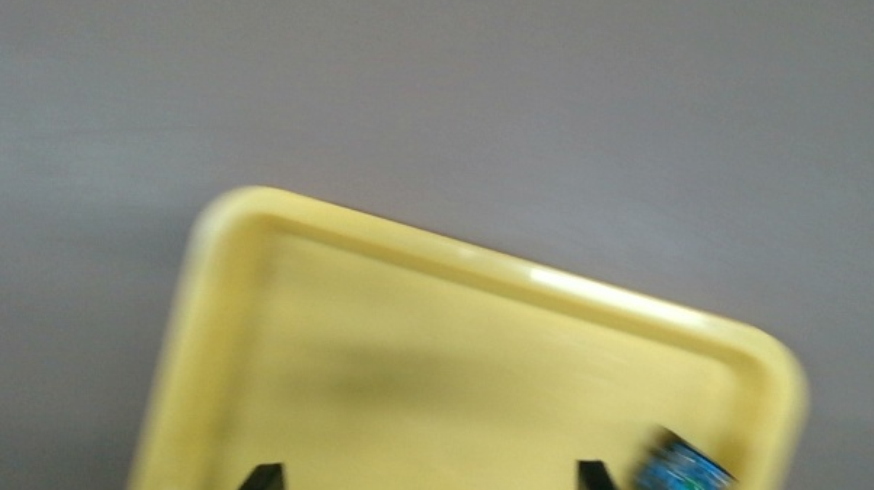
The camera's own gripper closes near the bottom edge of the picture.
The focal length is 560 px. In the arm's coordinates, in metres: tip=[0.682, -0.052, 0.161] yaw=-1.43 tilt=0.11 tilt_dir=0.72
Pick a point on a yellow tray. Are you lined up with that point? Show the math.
Yellow tray: pixel (430, 379)
Going straight down, the gripper lands at: (463, 368)
Gap right in the picture ~ -0.019 m
Gap up in the picture ~ -0.006 m
Picture right, in the arm's axes = (cos(yaw), sin(yaw)) = (cos(-1.43), sin(-1.43)) = (0.140, -0.990)
Picture up, in the arm's axes = (-sin(yaw), cos(yaw)) = (0.990, 0.140)
Move = gap right * picture right + gap up * picture up = -0.019 * (0.140, -0.990) + (-0.006) * (0.990, 0.140) = (-0.009, 0.018) m
New position = tip + move = (0.682, -0.052) + (-0.009, 0.018) = (0.673, -0.034) m
Length of the move = sqrt((-0.009)**2 + 0.018**2) = 0.02012 m
Lined up (within 0.02 m)? 0.02012 >= 0.02, so no
